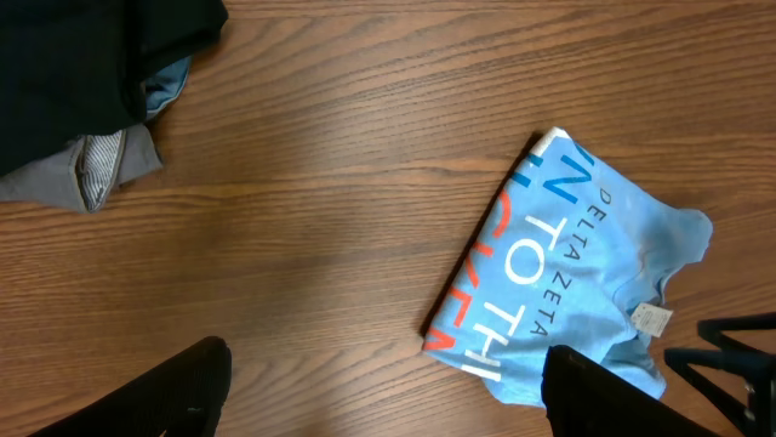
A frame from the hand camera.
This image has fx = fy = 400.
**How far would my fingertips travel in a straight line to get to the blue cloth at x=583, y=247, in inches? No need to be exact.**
Looks like 12 in.

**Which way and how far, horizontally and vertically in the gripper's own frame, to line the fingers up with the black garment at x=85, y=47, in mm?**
Move the gripper 140 mm left and 64 mm up.

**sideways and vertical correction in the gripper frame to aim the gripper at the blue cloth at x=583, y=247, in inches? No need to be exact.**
The alignment correction needed for the blue cloth at x=583, y=247 in the tool frame is 7 in right and 4 in down.

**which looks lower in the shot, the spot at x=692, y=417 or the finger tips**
In the shot, the spot at x=692, y=417 appears lower than the finger tips.

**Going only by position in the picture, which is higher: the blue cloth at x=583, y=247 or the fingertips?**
The blue cloth at x=583, y=247 is higher in the picture.

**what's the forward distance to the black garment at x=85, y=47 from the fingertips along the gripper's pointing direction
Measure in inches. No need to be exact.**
Roughly 5 in.

